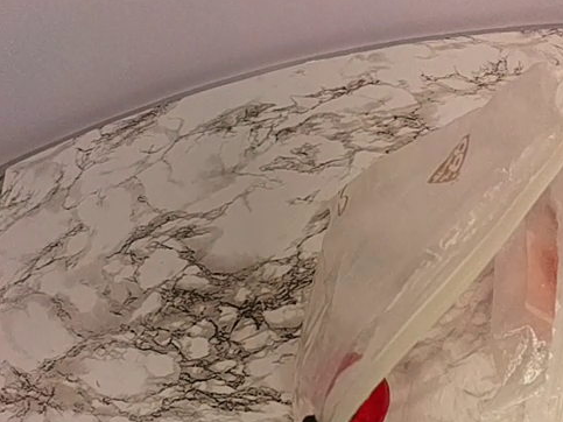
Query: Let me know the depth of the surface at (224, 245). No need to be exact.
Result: approximately 41 centimeters
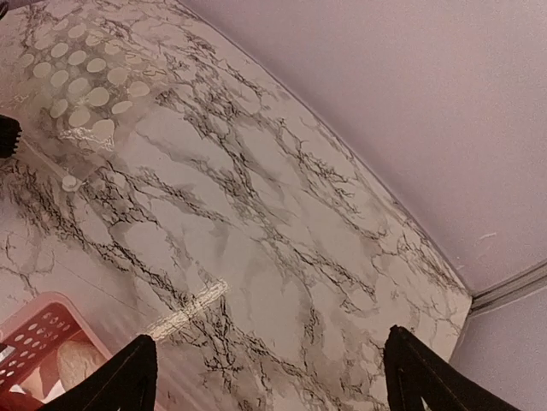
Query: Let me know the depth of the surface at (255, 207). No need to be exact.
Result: approximately 36 centimeters
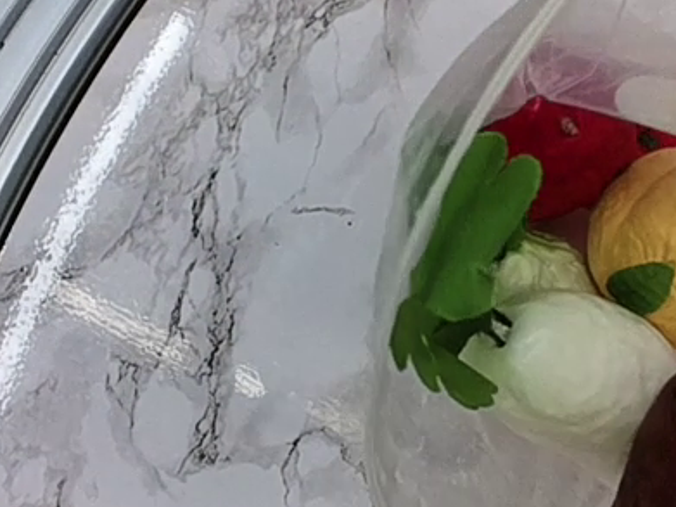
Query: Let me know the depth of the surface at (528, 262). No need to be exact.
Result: approximately 19 centimeters
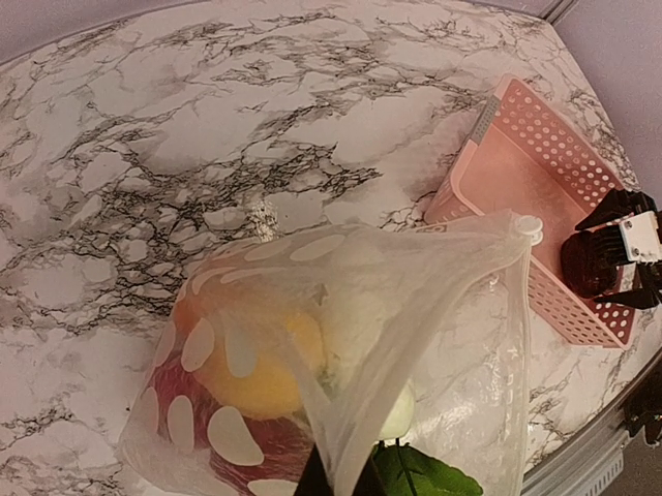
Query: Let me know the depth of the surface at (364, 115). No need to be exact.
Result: approximately 37 centimeters
